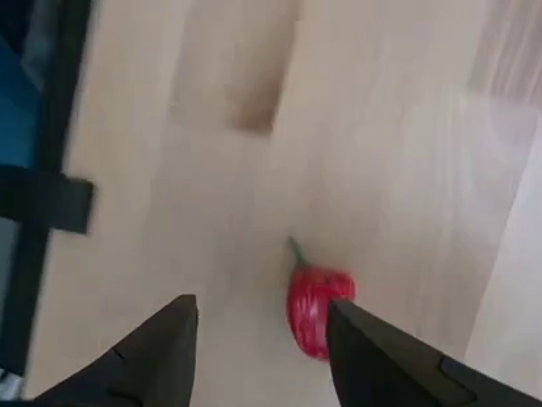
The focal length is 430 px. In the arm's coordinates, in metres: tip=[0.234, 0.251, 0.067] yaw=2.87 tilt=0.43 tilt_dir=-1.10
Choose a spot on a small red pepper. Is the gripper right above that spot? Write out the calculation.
Small red pepper: at (319, 285)
Going straight down, the gripper lands at: (295, 282)
Error right in the image ≈ 0.009 m
Error up in the image ≈ 0.000 m
Image right, in the arm's axes = (cos(yaw), sin(yaw)) = (cos(2.87), sin(2.87)) = (-0.963, 0.268)
Image up, in the arm's axes = (-sin(yaw), cos(yaw)) = (-0.268, -0.963)
Move = error right * image right + error up * image up = 0.009 * (-0.963, 0.268) + 0.000 * (-0.268, -0.963) = (-0.009, 0.002) m
Goal = tip + move = (0.234, 0.251) + (-0.009, 0.002) = (0.225, 0.253) m
Distance to move = sqrt((-0.009)^2 + 0.002^2) = 0.009 m
Lined up (within 0.02 m)? 0.009 < 0.02, so yes
